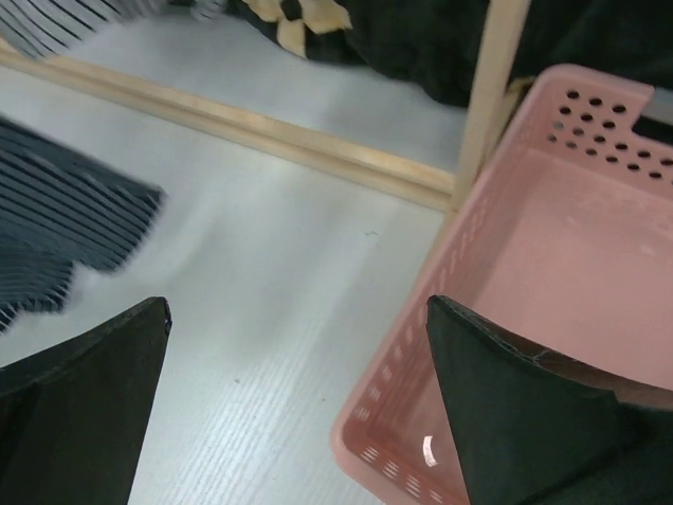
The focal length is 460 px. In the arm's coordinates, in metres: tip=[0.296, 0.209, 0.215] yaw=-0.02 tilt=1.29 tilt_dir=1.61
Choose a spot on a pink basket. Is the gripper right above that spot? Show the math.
Pink basket: at (593, 255)
Spot straight below the gripper: (354, 383)
Gap right in the image ≈ 0.180 m
Gap up in the image ≈ 0.085 m
Image right, in the arm's axes = (cos(yaw), sin(yaw)) = (cos(-0.02), sin(-0.02)) = (1.000, -0.020)
Image up, in the arm's axes = (-sin(yaw), cos(yaw)) = (0.020, 1.000)
Move = gap right * image right + gap up * image up = 0.180 * (1.000, -0.020) + 0.085 * (0.020, 1.000) = (0.182, 0.081) m
Target = tip + move = (0.296, 0.209) + (0.182, 0.081) = (0.478, 0.290) m
Distance to move = sqrt(0.182^2 + 0.081^2) = 0.199 m
Lined up (within 0.02 m)? 0.199 >= 0.02, so no
